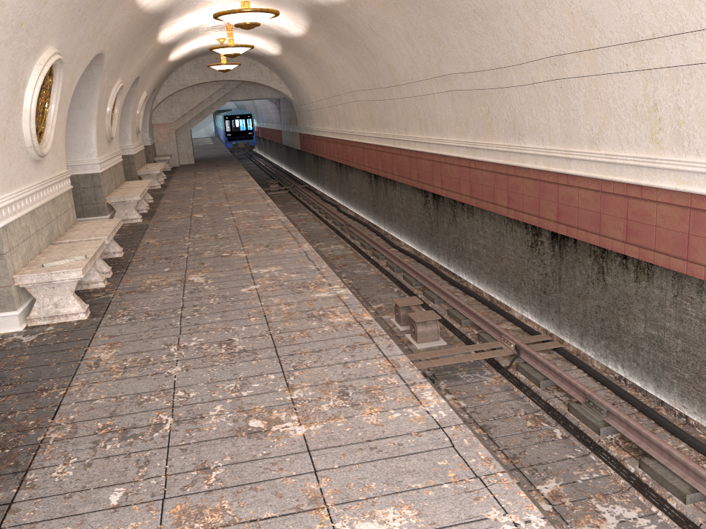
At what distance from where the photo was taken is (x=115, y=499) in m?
3.14

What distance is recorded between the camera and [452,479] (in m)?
3.14

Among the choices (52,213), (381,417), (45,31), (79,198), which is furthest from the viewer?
(79,198)

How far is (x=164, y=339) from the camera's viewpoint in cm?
540

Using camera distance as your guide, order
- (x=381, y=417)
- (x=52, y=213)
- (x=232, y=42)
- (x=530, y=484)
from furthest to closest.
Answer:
(x=232, y=42) → (x=52, y=213) → (x=530, y=484) → (x=381, y=417)

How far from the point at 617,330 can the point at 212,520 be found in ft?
15.9

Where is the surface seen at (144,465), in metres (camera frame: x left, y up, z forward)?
(1.13, -1.09, 3.44)

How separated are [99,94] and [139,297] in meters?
5.67

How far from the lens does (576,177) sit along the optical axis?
6639 millimetres

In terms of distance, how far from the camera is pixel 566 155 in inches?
265

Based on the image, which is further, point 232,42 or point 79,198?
point 232,42

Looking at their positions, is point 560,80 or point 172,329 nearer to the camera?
point 172,329

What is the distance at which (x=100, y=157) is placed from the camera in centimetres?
1149

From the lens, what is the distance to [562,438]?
221 inches

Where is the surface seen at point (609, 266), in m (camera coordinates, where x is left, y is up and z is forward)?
(-2.58, -0.02, 6.44)

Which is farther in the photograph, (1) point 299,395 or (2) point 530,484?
(2) point 530,484

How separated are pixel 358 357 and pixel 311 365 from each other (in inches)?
14.0

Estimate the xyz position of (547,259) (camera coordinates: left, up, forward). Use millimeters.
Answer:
(-2317, 56, 7629)

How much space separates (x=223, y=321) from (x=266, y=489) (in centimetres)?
279

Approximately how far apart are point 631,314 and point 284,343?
3410mm

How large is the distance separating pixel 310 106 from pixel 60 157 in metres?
13.8

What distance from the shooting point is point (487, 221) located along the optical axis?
30.0 ft

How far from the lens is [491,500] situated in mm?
2949
